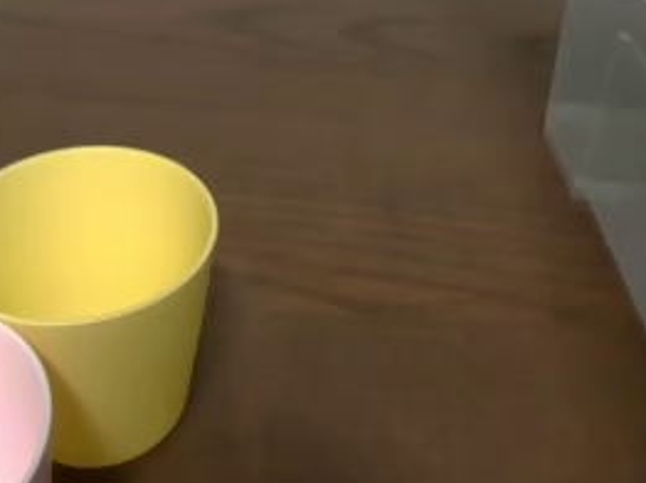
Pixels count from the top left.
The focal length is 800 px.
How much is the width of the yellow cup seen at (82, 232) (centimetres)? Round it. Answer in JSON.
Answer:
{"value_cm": 6}
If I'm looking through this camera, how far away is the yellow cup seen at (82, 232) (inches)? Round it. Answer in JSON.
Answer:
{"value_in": 11}
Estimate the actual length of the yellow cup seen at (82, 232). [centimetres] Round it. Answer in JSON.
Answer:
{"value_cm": 9}
